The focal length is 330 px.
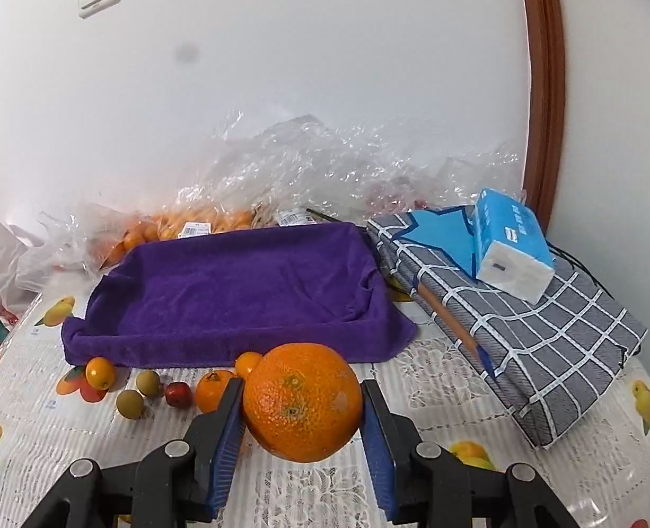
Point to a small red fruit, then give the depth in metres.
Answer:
(178, 394), 0.241 metres

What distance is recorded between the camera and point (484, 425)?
22.2cm

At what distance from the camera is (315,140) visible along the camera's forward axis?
521 millimetres

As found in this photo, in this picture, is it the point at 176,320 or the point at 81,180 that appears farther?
the point at 81,180

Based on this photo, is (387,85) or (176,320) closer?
(176,320)

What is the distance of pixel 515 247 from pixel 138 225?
0.573 meters

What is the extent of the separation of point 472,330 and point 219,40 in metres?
0.559

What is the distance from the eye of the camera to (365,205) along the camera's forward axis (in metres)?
0.493

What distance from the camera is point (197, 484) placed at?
5.8cm

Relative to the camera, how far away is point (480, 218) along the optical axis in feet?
1.299

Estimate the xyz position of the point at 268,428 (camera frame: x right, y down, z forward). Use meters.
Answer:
(-0.017, 0.049, 0.087)

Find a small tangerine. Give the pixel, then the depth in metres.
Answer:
(100, 371), 0.252 metres

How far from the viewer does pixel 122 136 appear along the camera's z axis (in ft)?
1.627

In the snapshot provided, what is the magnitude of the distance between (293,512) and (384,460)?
15.8 centimetres

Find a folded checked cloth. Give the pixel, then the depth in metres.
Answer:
[525,316], 0.302 metres

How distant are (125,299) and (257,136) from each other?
336 millimetres

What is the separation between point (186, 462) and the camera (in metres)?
0.063

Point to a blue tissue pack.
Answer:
[514, 244]

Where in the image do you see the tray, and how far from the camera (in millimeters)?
(238,289), 386 millimeters

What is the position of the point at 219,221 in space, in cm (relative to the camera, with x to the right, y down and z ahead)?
(-16.3, -6.9, 49.0)

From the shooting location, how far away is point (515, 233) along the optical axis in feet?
1.064

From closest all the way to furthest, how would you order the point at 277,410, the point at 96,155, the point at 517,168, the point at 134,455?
the point at 277,410 → the point at 134,455 → the point at 96,155 → the point at 517,168
